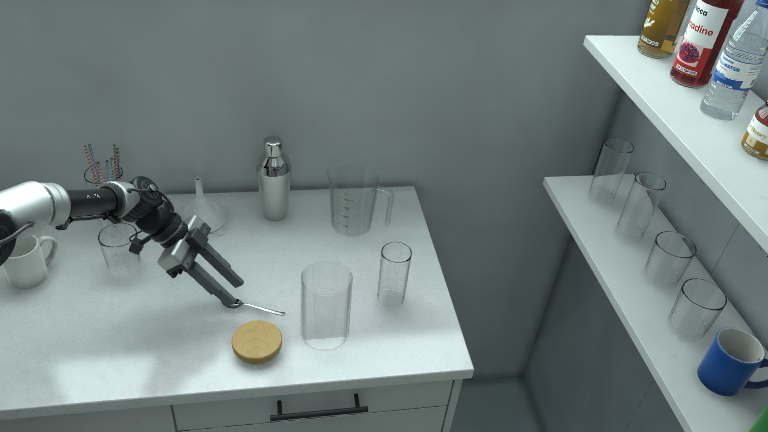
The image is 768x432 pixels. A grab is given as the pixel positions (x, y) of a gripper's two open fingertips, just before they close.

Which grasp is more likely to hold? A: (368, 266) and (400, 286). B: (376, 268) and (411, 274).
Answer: B

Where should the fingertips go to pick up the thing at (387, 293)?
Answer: [[377, 270], [413, 270]]

